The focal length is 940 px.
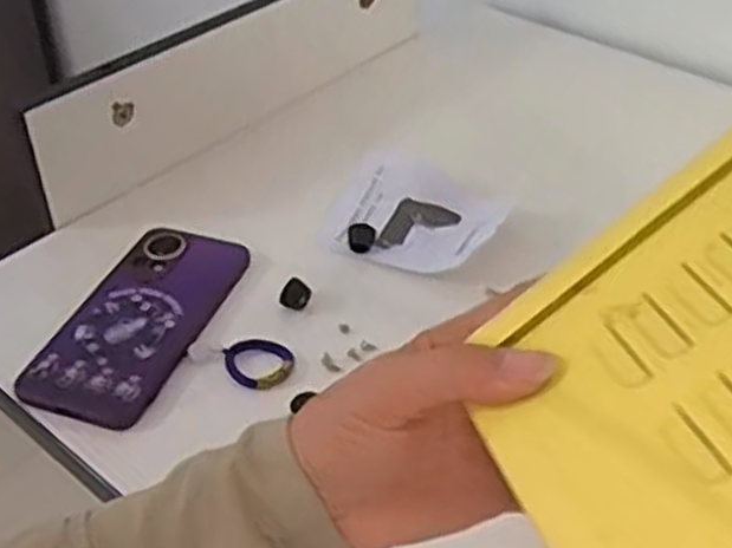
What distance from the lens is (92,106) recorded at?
0.62 metres

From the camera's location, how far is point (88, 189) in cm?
66.4

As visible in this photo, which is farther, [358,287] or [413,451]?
[358,287]

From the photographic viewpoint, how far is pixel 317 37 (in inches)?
30.50

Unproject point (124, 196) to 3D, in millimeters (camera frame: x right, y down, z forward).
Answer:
(-176, -57, 685)

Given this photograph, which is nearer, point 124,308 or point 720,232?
point 720,232

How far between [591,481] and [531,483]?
0.066 feet

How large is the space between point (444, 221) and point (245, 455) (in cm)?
33.6

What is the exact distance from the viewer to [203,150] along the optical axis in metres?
0.72

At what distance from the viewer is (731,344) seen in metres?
0.28

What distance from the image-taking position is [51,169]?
631 mm

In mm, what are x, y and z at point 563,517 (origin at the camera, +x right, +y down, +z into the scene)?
(58, 72, 277)

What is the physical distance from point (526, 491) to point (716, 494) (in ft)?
0.19

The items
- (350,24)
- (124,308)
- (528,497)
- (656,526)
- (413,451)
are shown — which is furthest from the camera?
(350,24)

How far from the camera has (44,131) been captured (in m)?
0.61

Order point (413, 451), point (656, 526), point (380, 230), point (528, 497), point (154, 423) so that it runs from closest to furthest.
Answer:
point (656, 526)
point (528, 497)
point (413, 451)
point (154, 423)
point (380, 230)

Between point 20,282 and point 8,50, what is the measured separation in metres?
1.09

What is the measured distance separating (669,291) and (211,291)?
35.1 cm

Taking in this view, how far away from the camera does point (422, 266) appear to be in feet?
2.02

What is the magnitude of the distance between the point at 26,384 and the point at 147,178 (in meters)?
0.21

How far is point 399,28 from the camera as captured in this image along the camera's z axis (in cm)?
85.3

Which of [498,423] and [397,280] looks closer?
[498,423]

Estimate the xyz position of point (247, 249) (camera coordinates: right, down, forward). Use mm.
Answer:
(-78, -16, 622)
